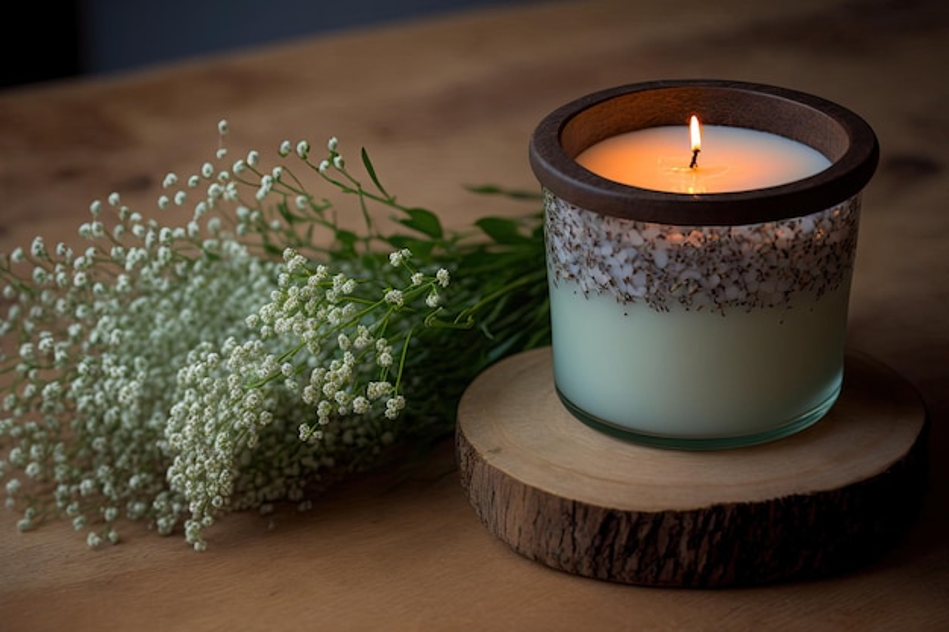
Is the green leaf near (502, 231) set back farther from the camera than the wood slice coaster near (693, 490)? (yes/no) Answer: Yes
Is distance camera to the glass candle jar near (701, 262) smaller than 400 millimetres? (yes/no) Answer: No
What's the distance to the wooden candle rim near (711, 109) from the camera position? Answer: Around 598 millimetres
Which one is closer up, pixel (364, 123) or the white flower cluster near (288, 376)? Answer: The white flower cluster near (288, 376)
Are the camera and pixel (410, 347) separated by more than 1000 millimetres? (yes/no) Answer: No
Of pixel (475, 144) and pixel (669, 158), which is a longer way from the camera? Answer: Pixel (475, 144)
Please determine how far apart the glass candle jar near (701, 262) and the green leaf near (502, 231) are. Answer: Around 139 millimetres
